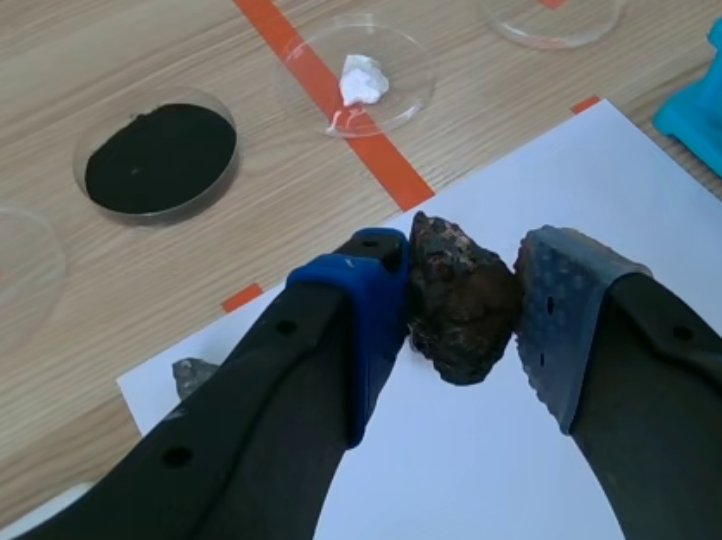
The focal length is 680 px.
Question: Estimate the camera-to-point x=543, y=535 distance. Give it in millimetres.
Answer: 266

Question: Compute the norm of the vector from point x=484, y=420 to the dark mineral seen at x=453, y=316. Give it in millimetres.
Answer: 181

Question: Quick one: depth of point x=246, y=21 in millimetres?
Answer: 429

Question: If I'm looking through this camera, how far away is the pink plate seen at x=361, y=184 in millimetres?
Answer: Not in view.

